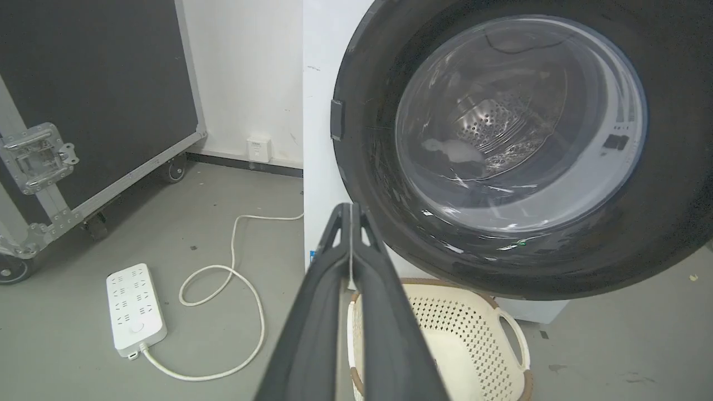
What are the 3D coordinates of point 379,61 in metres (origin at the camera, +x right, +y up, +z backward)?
(0.037, 0.187, -0.383)

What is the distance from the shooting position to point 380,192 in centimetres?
48.5

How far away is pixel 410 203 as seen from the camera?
0.49 metres

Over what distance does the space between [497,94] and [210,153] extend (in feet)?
3.90

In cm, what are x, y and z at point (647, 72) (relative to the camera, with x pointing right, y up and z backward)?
(37.2, 15.4, -31.9)

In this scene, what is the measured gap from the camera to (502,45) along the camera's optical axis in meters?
0.37

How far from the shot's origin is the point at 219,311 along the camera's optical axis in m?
0.65

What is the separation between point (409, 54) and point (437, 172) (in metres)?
0.21

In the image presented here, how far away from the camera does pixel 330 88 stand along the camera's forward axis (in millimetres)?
432

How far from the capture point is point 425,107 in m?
0.45

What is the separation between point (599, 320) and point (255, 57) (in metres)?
1.34

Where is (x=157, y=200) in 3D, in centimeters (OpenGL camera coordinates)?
(-73.4, -2.6, -101.3)

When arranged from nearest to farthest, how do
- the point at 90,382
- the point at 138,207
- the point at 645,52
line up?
the point at 645,52 < the point at 90,382 < the point at 138,207

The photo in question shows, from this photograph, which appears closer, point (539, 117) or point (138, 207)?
point (539, 117)

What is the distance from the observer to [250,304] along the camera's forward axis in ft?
2.21

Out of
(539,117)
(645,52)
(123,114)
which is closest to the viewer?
(645,52)

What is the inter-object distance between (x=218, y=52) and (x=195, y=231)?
2.145 ft

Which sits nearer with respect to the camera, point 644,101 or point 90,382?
point 644,101

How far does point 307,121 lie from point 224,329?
508 millimetres

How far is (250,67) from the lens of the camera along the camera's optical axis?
100.1 centimetres

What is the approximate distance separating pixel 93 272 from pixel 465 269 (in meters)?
0.94

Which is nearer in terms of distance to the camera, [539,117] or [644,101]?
[644,101]

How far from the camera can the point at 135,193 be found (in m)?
1.04
